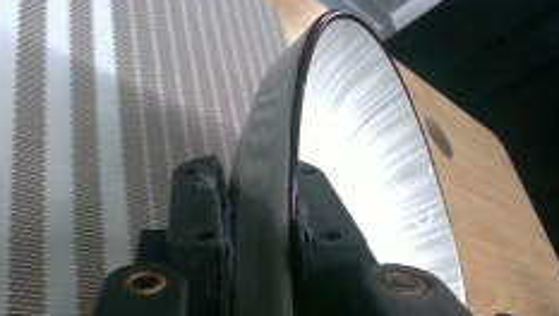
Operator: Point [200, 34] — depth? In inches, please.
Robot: ~11.6 in
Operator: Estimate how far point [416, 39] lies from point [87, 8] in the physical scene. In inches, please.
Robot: ~58.6 in
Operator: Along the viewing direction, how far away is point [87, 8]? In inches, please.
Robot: ~9.1 in
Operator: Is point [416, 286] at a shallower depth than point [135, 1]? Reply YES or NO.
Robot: YES
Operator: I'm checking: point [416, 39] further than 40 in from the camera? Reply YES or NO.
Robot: YES
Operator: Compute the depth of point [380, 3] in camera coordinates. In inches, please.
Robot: ~112.7 in
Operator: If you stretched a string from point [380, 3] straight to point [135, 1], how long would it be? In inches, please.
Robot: ~108.7 in
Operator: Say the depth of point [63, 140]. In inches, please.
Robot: ~7.2 in
